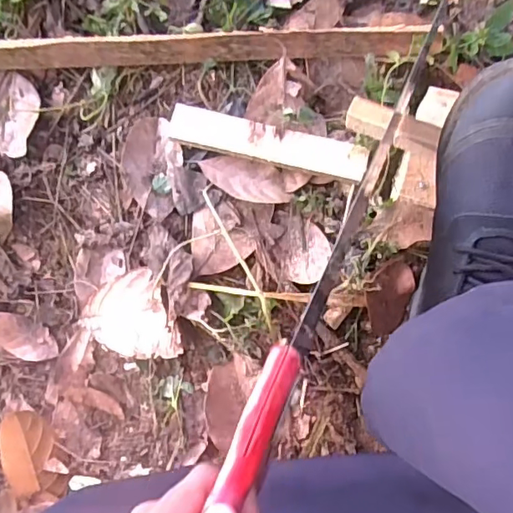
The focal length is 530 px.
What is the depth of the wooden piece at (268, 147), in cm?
48.3
